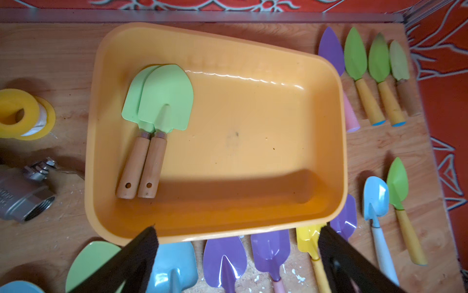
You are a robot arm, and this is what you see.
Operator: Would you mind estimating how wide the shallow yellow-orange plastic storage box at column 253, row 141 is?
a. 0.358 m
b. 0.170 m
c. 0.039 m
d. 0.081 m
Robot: a.
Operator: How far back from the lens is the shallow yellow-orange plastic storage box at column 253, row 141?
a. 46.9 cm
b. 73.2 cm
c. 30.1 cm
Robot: c.
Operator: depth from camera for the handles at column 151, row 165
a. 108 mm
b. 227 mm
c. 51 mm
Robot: b.
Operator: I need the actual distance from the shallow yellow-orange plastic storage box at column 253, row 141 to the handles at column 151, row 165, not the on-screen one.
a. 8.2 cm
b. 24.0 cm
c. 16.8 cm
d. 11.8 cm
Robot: c.
